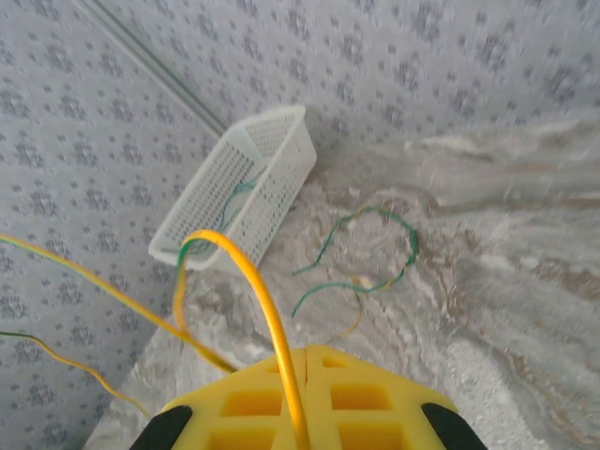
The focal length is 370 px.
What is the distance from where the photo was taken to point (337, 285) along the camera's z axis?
19.94 inches

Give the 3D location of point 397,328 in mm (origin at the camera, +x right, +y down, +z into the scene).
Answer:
(108, 117, 413)

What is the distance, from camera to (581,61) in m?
0.39

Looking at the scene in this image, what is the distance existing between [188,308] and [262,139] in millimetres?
385

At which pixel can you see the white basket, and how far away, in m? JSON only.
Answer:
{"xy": [244, 183], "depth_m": 0.835}

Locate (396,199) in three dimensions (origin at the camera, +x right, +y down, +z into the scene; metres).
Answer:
(0.138, -0.038, 0.532)

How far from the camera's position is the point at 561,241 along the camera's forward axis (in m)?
0.36

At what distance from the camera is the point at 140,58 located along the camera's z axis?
73.6cm

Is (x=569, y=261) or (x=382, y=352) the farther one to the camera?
(x=382, y=352)

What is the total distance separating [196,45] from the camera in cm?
67.1

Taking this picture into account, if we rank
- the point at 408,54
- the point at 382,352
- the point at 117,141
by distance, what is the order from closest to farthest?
the point at 382,352, the point at 408,54, the point at 117,141

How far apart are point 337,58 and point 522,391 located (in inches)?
18.72

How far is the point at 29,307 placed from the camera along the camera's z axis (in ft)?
2.12

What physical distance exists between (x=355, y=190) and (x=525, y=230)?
266 millimetres

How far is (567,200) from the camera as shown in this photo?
0.38 m

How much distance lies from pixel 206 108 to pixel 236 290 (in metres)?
0.44

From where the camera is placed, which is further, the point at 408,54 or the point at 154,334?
the point at 154,334

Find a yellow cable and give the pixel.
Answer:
(253, 272)

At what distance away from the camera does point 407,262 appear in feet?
1.49

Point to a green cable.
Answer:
(375, 253)
